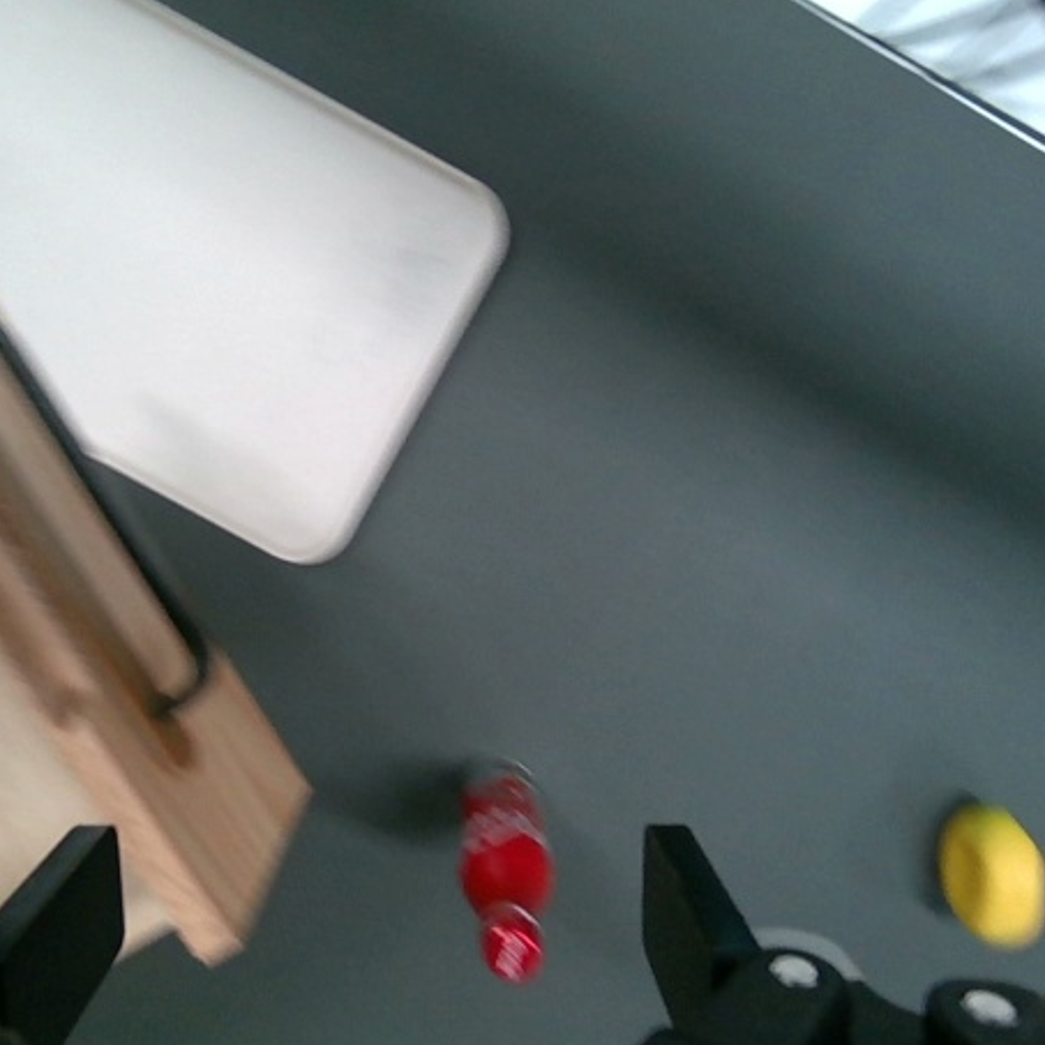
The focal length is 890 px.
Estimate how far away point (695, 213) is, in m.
0.555
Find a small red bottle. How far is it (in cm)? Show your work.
Pixel: (506, 873)
Endpoints: (460, 871), (552, 871)
Span in pixels = 552 - 460 = 92 px
Physical span ≈ 5.1 cm
Distance = focal length × physical span / span in pixels = 890 × 5.1 / 92 = 49.3 cm
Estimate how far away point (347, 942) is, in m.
0.630
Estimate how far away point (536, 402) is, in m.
0.574
